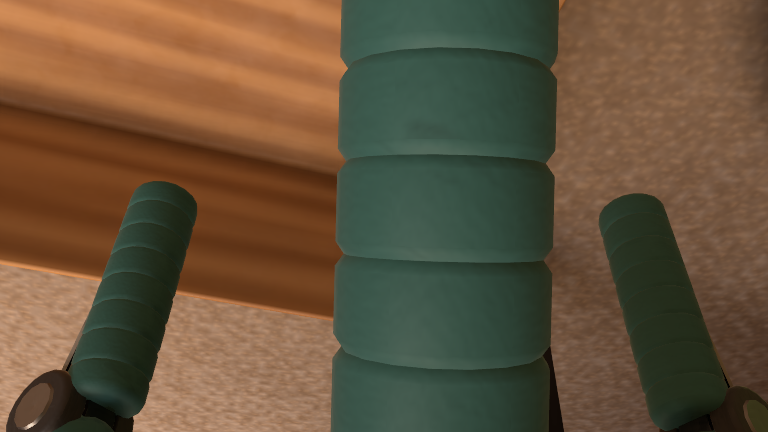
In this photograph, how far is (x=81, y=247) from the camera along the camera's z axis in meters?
0.509

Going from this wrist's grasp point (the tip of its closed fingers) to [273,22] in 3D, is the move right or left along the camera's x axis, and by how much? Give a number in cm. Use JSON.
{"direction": "left", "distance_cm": 8.6}

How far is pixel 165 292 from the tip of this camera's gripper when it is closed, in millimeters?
58

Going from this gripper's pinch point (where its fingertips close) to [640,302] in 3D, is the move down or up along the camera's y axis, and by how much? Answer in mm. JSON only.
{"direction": "down", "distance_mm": 38}

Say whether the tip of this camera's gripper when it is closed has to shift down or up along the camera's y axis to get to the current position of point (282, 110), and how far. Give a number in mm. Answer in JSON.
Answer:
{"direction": "up", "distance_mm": 66}

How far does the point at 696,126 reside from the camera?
0.591 metres

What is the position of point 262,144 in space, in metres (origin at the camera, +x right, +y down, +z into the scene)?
(-0.106, -0.062, 0.607)

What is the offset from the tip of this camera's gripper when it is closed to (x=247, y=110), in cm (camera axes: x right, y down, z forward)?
(-11.7, -6.6, 44.9)

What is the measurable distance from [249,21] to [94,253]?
0.673 ft

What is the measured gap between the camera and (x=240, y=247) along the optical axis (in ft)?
1.802

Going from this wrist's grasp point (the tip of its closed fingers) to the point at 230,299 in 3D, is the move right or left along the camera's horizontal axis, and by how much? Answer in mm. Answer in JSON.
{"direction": "left", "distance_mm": 118}

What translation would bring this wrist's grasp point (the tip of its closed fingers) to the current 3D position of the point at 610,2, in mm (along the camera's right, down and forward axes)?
(160, -133, 374)

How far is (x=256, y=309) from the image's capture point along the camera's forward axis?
2.670 feet

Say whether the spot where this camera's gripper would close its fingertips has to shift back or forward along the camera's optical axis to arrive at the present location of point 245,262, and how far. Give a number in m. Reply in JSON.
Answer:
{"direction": "forward", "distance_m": 0.412}

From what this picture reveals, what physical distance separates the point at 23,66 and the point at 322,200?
0.852 ft

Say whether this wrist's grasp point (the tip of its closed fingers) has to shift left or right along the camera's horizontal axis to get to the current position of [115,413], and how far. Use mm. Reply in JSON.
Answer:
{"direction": "left", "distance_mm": 51}

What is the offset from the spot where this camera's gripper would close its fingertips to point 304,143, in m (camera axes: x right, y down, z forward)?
(-0.073, -0.041, 0.476)

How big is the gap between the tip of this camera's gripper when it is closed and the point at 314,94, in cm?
44.6

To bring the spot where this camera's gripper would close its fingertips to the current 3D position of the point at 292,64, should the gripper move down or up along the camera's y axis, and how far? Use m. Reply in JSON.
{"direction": "up", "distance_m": 0.096}
